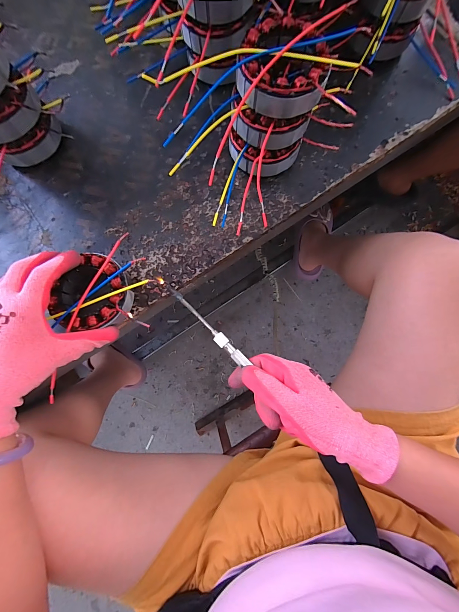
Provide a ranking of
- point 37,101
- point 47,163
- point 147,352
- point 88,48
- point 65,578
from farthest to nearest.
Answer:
point 147,352 > point 88,48 > point 47,163 > point 37,101 > point 65,578

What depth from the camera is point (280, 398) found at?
0.237m

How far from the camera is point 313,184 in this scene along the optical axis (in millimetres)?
347

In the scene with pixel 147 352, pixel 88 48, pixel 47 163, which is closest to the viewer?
pixel 47 163

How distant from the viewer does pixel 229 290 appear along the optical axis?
2.409 ft

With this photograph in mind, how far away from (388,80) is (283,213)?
25.0 centimetres

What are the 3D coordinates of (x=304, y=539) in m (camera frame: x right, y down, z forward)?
(0.079, 0.244, 0.280)

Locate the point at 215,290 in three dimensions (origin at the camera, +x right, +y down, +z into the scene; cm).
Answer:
(-4.8, -5.2, 89.9)

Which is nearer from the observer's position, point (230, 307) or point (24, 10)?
point (24, 10)

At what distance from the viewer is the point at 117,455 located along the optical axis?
1.133ft

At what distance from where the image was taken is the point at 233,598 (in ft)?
0.793

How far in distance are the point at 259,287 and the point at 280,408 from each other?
2.184 feet

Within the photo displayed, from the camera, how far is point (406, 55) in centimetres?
37.9

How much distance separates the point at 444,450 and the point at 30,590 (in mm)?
431

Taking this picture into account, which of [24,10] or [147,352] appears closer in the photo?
[24,10]

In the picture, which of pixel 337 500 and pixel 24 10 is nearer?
pixel 337 500

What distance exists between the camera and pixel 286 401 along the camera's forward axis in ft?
0.771

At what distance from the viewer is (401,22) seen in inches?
13.07

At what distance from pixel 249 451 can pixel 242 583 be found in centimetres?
19.0

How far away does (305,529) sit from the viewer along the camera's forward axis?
28.0 centimetres

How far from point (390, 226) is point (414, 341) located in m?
0.750

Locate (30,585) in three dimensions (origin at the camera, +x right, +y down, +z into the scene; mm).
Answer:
(-168, 236, 228)

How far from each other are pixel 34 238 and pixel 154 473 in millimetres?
338
